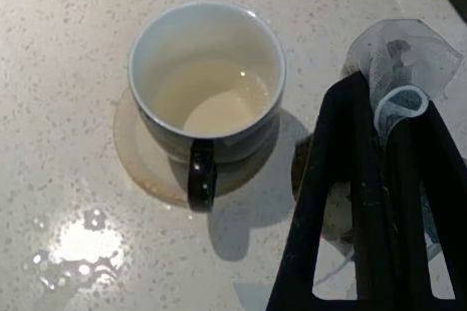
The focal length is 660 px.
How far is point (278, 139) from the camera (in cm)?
46.2
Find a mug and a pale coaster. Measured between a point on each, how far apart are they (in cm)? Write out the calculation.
Mug: at (205, 59), depth ≈ 41.1 cm
Pale coaster: at (156, 172), depth ≈ 44.3 cm
Difference in the image plane ≈ 8.2 cm
Depth difference = 44.3 − 41.1 = 3.2 cm
Total distance = √(difference in the image plane² + depth difference²) = √(8.2² + 3.2²) = 8.8 cm
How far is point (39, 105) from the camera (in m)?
0.455
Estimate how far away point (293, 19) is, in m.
0.505
